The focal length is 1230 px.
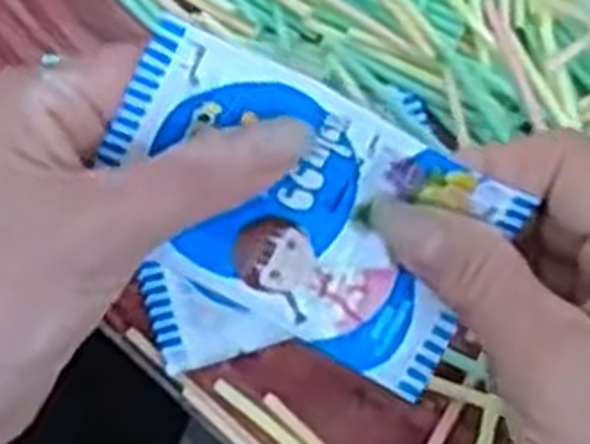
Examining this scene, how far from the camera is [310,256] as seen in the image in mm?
325

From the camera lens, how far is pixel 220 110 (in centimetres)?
30.9

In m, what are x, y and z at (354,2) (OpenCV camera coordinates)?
(0.020, -0.073, 0.405)

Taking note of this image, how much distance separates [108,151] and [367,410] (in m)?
0.13

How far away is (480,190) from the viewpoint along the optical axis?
1.006 feet

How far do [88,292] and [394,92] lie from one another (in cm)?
15.4

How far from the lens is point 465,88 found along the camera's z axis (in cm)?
40.2

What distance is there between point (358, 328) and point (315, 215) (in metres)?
0.03

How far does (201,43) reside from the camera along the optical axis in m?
0.30

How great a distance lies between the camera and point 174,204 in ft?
1.00

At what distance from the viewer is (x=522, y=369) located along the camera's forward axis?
0.28 metres

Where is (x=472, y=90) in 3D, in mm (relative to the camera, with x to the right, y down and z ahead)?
(58, -43, 402)

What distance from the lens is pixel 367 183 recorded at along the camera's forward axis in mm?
315

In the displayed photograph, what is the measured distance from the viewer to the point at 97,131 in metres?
0.31

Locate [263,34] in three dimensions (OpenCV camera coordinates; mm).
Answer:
(-11, -63, 412)
